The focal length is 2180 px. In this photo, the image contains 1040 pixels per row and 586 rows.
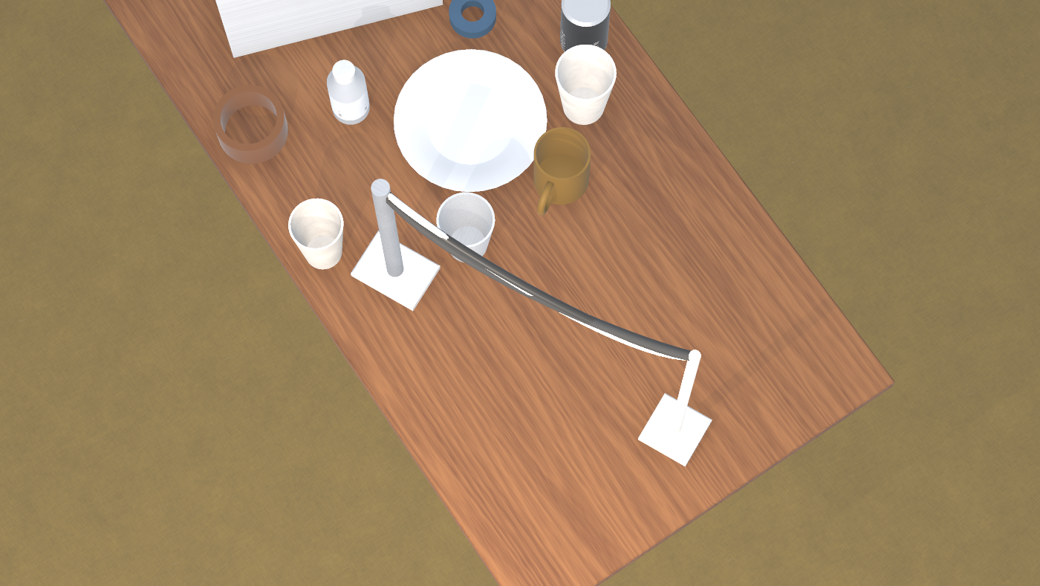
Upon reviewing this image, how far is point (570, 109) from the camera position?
2.935 metres

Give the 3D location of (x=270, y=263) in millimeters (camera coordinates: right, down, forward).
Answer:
(-442, -52, 3859)

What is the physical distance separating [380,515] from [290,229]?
1.012 meters

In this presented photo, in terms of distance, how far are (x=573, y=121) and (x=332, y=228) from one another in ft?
1.196

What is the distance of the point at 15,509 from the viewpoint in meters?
3.727

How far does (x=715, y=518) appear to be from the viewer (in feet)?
12.200

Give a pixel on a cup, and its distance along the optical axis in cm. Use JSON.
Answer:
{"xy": [318, 232], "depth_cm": 292.3}

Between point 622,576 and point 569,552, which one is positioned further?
point 622,576

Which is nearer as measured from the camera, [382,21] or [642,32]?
[382,21]

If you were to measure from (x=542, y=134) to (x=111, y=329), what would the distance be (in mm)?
1234

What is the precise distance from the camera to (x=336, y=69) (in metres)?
2.874

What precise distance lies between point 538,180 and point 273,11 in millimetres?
421

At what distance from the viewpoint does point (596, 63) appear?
2.931 metres

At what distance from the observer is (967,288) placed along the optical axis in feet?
12.604

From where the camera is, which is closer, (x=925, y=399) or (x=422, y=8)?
(x=422, y=8)

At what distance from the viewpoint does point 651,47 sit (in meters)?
3.983

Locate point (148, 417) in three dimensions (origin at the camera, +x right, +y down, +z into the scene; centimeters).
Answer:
(-64.3, 21.6, 377.5)

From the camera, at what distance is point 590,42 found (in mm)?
2950
